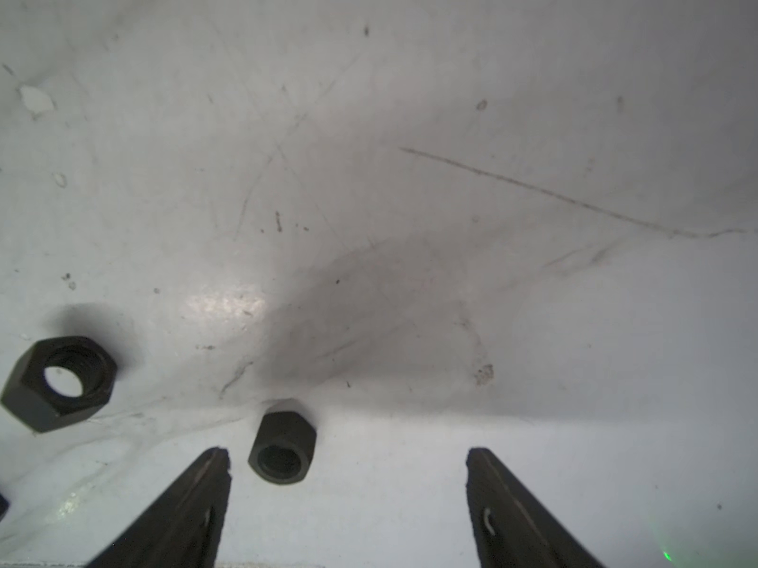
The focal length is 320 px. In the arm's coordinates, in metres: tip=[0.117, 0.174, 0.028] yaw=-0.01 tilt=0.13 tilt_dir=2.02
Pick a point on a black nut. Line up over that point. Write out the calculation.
Black nut: pixel (283, 443)
Where the gripper would land: (353, 416)
Offset right in the picture: about -0.022 m
Offset up in the picture: about -0.002 m
Picture right, in the arm's axes = (cos(yaw), sin(yaw)) = (cos(-0.01), sin(-0.01)) = (1.000, -0.010)
Picture up, in the arm's axes = (-sin(yaw), cos(yaw)) = (0.010, 1.000)
Move = offset right * picture right + offset up * picture up = -0.022 * (1.000, -0.010) + (-0.002) * (0.010, 1.000) = (-0.022, -0.002) m
New position = tip + move = (0.117, 0.174) + (-0.022, -0.002) = (0.095, 0.172) m
Length of the move = sqrt((-0.022)^2 + (-0.002)^2) = 0.022 m
Already lined up (within 0.02 m)? 0.022 >= 0.02, so no
